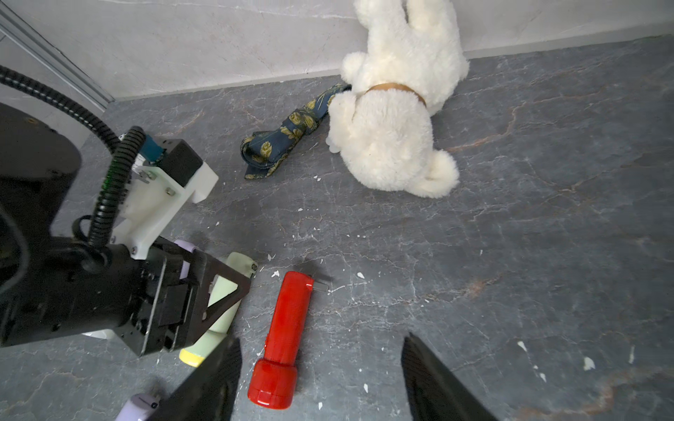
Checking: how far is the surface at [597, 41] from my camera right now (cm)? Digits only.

32.7

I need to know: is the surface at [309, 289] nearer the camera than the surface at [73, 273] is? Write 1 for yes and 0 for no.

0

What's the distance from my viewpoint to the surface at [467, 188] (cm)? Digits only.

28.9

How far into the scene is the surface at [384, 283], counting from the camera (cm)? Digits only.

27.0

